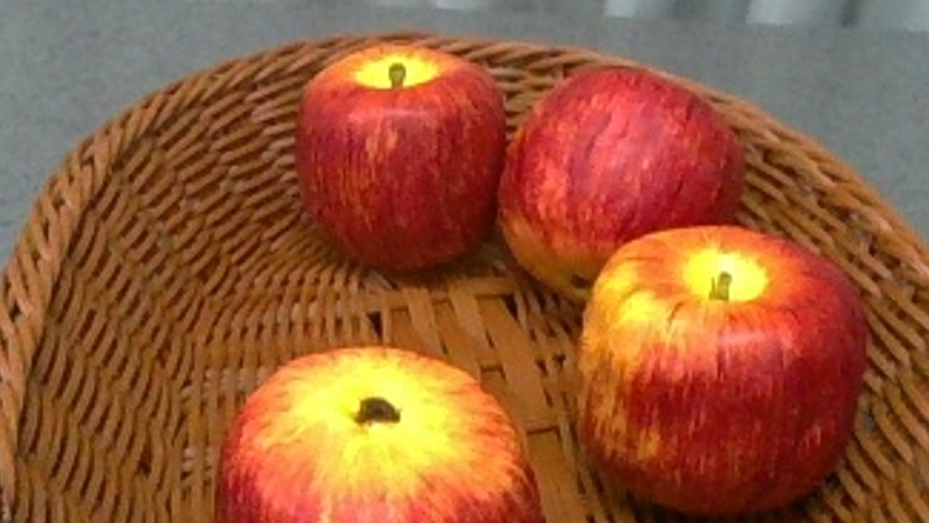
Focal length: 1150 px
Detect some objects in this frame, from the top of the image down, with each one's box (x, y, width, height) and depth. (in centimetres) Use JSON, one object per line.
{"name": "red apple", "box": [294, 43, 212, 229], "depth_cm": 34.0}
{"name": "red apple", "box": [497, 66, 249, 234], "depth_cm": 32.1}
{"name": "red apple", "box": [577, 226, 292, 288], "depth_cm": 25.4}

